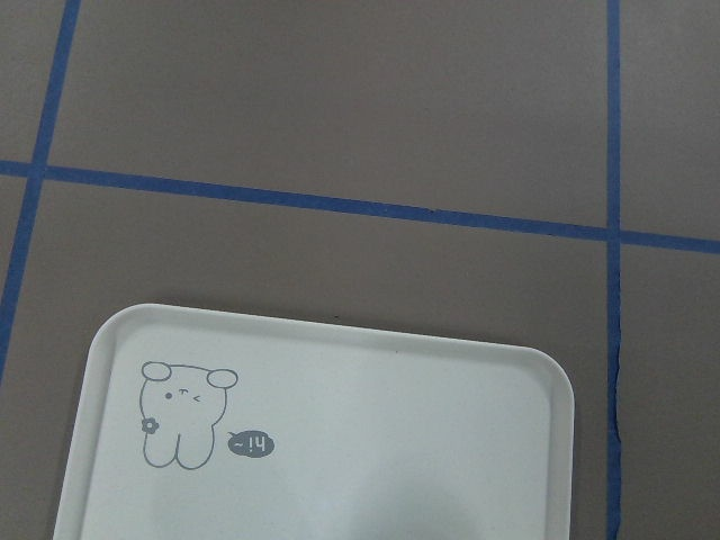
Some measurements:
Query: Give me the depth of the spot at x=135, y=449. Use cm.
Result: Close to 32.1 cm.
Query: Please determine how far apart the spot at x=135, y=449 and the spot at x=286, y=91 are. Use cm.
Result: 25.0 cm
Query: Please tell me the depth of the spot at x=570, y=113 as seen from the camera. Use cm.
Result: That's 36.5 cm.
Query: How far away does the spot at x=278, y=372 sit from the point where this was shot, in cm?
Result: That's 33.1 cm.
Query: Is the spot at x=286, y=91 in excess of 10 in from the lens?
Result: yep
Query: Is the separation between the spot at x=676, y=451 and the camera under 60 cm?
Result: yep
